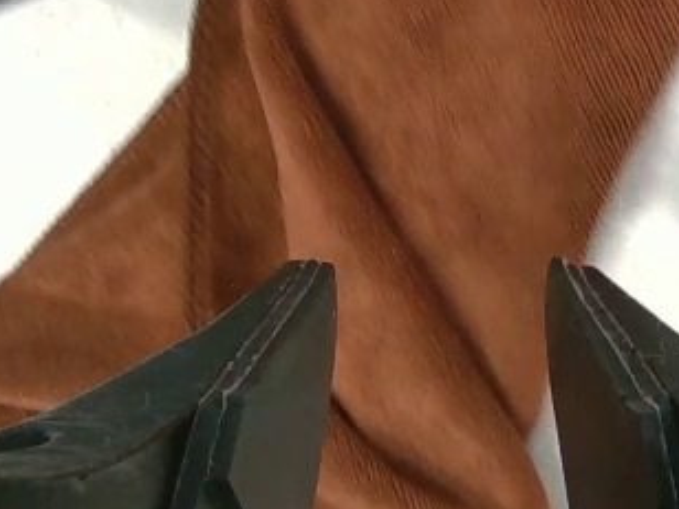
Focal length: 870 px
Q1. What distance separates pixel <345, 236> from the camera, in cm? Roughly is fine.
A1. ~22 cm

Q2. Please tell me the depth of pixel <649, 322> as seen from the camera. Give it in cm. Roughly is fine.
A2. ~11 cm

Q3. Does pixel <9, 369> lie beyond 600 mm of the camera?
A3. no

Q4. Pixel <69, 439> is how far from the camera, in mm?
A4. ~77 mm

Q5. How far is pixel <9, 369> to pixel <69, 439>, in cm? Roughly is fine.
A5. ~22 cm

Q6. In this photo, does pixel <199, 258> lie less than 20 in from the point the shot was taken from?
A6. yes

